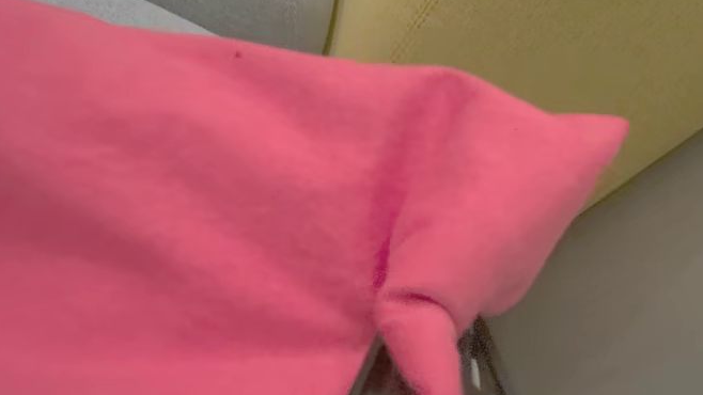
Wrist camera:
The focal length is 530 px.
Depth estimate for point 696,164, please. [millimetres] Roughly 450 mm.
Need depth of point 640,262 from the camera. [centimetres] Roughly 47 cm.
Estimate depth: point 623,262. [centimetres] Roughly 49 cm.
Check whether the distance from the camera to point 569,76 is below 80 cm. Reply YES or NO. YES.
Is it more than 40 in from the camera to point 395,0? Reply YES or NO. NO.
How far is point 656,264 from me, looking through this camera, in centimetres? Roughly 45 cm.
